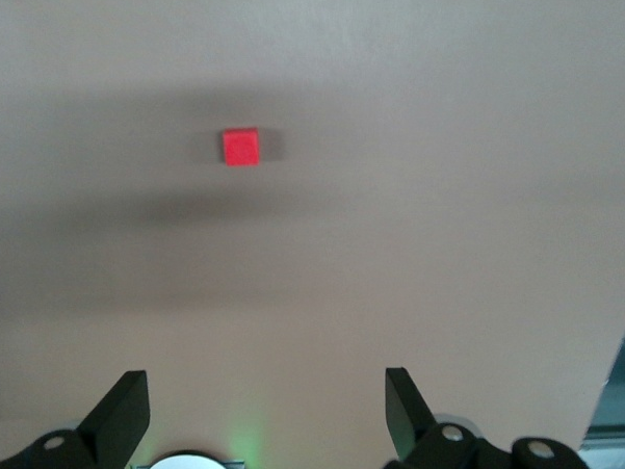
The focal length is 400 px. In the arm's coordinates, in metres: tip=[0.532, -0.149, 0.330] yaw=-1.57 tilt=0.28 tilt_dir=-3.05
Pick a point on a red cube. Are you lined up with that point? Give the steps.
Red cube: at (240, 148)
Going straight down, the gripper lands at: (274, 170)
Gap right in the image: about -0.035 m
Gap up in the image: about 0.034 m
Image right, in the arm's axes = (cos(yaw), sin(yaw)) = (cos(-1.57), sin(-1.57)) = (0.001, -1.000)
Image up, in the arm's axes = (-sin(yaw), cos(yaw)) = (1.000, 0.001)
Move = gap right * image right + gap up * image up = -0.035 * (0.001, -1.000) + 0.034 * (1.000, 0.001) = (0.034, 0.035) m
Target = tip + move = (0.532, -0.149) + (0.034, 0.035) = (0.566, -0.114) m
Distance to move = sqrt(0.034^2 + 0.035^2) = 0.049 m
Lined up (within 0.02 m)? 0.049 >= 0.02, so no
